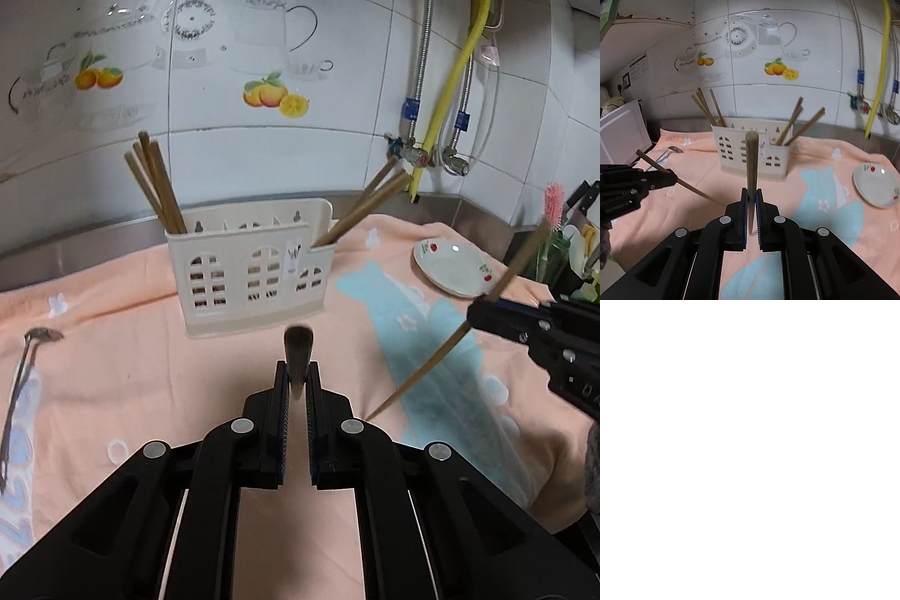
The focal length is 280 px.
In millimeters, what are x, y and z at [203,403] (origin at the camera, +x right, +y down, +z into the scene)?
(-100, 107, 270)

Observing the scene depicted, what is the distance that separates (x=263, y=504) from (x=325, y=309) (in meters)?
0.27

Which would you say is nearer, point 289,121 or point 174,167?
point 174,167

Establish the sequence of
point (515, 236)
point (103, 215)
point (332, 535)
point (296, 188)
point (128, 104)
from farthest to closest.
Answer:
1. point (515, 236)
2. point (296, 188)
3. point (103, 215)
4. point (128, 104)
5. point (332, 535)

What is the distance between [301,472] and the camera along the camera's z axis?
22.7 cm

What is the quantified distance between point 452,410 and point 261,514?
240 millimetres

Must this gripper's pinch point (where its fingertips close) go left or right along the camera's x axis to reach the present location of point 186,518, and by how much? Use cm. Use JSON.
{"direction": "left", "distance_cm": 2.2}

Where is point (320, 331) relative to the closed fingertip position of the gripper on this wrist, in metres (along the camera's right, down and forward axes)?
(0.028, 0.007, 0.240)

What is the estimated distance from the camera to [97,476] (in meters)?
0.18

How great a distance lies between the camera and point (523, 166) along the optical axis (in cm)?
42.5

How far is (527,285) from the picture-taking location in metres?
0.45

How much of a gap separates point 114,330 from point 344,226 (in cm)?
32.4

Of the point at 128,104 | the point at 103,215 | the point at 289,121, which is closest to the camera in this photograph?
the point at 128,104

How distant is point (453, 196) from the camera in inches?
23.07

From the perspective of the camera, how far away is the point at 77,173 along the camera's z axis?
0.850 feet

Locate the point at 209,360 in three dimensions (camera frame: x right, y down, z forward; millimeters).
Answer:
(-105, 70, 312)

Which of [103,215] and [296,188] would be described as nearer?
[103,215]

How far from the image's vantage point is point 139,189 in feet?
1.06

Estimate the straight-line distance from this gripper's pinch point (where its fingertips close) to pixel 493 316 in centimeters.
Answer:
11.5

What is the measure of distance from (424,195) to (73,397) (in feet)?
2.26

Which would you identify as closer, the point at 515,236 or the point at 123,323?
the point at 123,323

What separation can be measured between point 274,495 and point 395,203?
0.52 meters

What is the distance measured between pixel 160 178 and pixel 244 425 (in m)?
0.21

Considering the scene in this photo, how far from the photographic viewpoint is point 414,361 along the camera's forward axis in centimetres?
34.2

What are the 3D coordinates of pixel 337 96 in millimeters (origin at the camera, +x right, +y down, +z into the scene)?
(58, -311, 350)

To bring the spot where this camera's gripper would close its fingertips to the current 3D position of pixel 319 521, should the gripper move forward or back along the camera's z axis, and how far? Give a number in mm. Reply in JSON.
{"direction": "forward", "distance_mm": 60}

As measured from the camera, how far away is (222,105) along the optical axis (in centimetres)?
30.0
